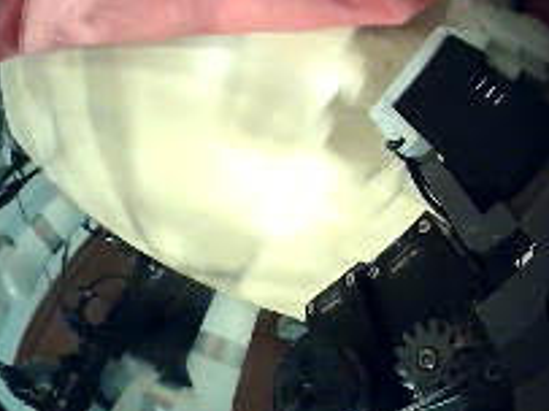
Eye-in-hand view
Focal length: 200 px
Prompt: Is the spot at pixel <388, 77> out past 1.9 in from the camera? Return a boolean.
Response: True

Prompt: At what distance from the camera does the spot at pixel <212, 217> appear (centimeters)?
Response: Somewhere near 21.0 cm.

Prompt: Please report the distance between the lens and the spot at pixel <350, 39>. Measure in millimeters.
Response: Roughly 78 mm from the viewpoint.

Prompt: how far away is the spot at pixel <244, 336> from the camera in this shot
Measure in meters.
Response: Depth: 0.347 m.

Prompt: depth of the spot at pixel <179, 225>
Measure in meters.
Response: Estimated at 0.241 m.

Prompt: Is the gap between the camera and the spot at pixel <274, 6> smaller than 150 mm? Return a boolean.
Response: True

